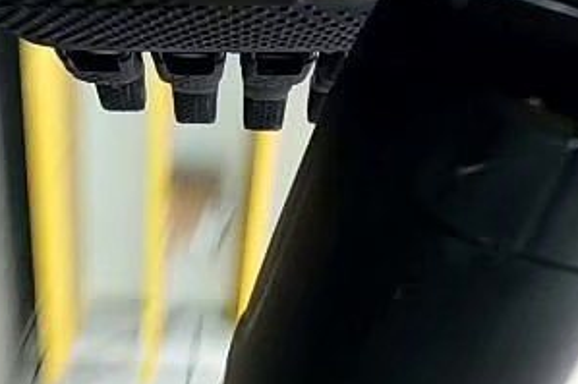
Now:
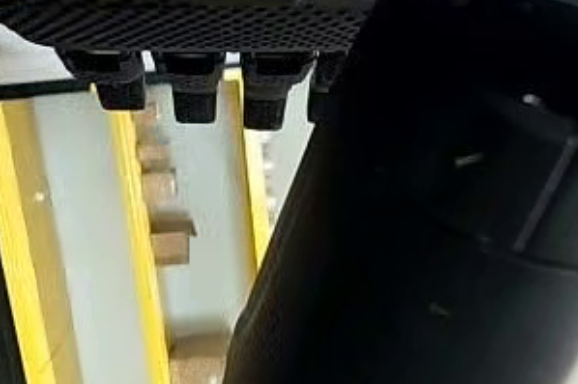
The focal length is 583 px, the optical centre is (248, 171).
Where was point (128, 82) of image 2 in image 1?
on the gripper
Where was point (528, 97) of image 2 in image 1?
on the gripper
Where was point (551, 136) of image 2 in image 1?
on the gripper
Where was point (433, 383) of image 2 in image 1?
on the gripper
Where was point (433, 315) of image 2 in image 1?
on the gripper
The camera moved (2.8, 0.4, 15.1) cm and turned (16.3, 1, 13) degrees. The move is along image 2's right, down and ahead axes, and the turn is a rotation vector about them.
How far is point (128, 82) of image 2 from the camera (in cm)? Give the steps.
Match in image 1: it moves with the camera, so can't triangulate
Depth ≈ 15.0 cm
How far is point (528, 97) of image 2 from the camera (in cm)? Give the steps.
Match in image 1: it moves with the camera, so can't triangulate
Depth ≈ 6.2 cm
